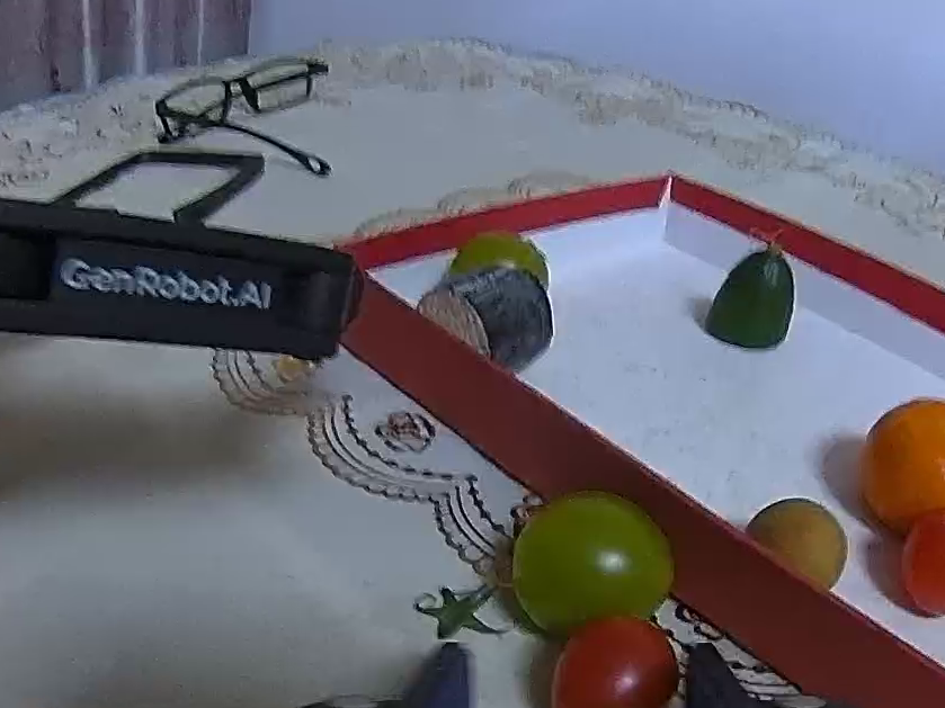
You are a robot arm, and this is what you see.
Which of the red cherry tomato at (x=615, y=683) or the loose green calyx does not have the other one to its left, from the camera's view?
the loose green calyx

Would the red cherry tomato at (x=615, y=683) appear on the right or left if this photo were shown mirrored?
left

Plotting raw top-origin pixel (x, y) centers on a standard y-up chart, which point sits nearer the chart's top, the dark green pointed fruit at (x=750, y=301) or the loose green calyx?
the loose green calyx

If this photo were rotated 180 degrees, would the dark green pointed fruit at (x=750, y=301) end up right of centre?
no

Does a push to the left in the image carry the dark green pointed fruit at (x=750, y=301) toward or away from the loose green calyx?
toward

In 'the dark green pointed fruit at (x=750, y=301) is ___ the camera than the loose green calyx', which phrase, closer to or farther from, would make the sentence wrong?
closer to

